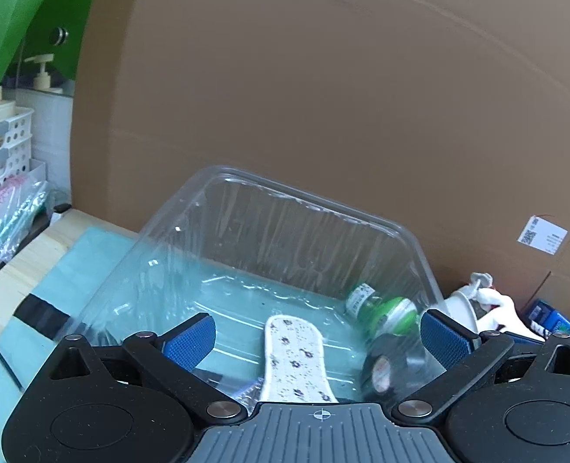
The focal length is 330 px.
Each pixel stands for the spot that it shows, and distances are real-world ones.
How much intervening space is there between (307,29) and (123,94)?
0.205m

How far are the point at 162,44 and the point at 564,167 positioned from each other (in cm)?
47.1

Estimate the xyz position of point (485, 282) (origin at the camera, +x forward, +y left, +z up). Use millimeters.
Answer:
(295, -210, -53)

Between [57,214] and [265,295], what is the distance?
298 mm

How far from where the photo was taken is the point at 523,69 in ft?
0.776

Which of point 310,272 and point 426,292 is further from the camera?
point 310,272

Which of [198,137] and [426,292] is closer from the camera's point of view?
[426,292]

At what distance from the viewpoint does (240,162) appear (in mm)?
328

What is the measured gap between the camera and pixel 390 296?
0.333 meters

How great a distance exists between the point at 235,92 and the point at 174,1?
12.3 cm

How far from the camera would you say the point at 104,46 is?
279 mm

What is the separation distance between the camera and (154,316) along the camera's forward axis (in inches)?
8.25

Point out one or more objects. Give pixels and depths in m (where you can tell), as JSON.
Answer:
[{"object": "clear plastic tray", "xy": [262, 220]}, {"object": "green-capped bottle", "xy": [387, 309], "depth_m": 0.323}]

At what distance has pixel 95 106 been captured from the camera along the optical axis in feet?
1.027

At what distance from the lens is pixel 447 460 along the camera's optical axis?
1.57 inches

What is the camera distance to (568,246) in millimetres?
327

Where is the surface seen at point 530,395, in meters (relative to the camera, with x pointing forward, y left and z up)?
(0.048, -0.052, -0.036)

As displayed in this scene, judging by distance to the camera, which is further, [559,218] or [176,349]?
[559,218]
